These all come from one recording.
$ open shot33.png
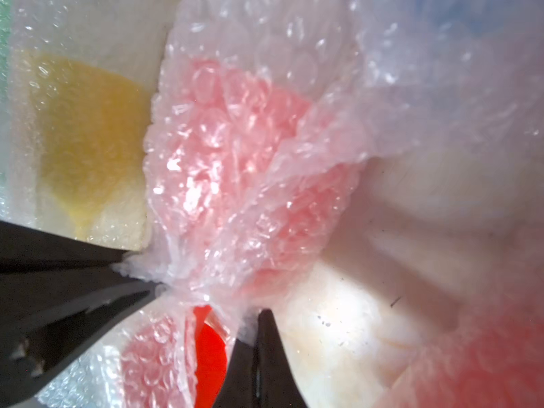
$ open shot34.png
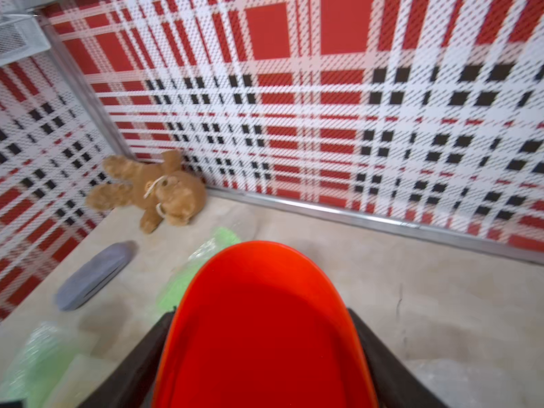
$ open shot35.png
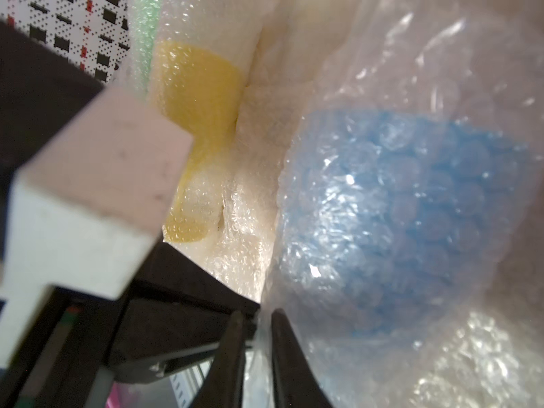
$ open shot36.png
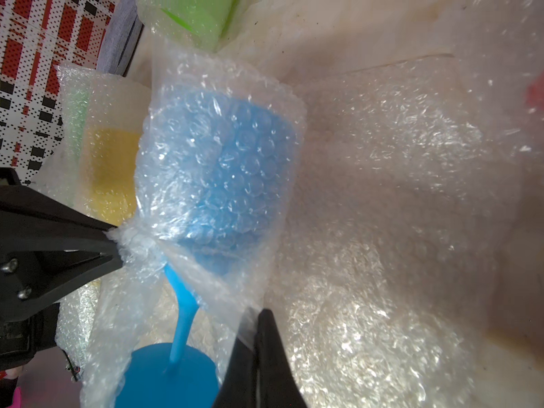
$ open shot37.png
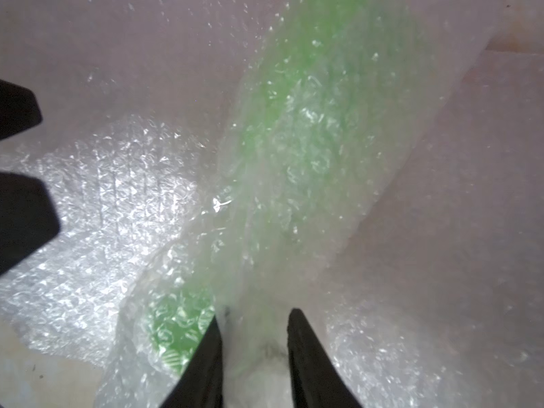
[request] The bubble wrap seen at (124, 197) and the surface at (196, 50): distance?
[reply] Approx. 99 millimeters.
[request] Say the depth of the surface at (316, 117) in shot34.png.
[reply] Approx. 436 millimeters.
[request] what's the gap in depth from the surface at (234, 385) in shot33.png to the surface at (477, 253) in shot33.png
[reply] Approx. 52 millimeters.
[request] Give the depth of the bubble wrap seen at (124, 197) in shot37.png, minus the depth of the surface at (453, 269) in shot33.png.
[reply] 24 millimeters.
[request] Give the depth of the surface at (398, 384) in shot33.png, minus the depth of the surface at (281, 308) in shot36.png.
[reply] -62 millimeters.
